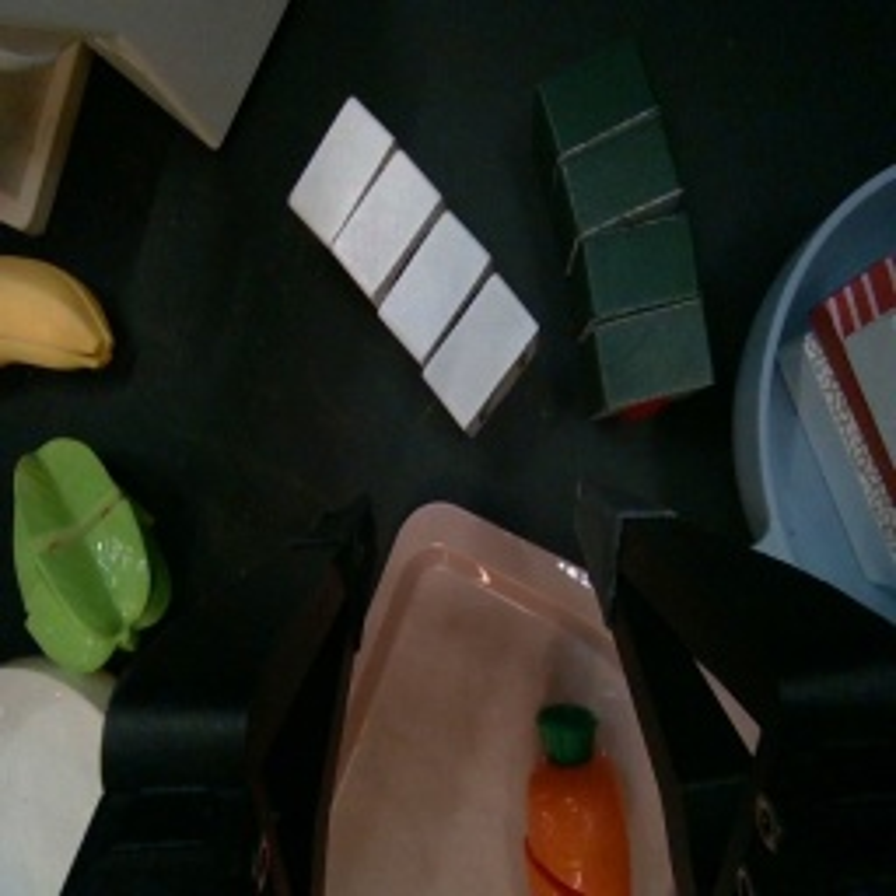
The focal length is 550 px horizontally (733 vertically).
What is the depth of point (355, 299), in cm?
22.5
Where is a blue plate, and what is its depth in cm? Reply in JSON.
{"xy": [803, 519], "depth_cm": 19.6}
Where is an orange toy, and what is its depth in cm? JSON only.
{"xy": [561, 799], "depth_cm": 18.1}
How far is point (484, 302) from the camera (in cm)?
18.2
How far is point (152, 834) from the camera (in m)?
0.07
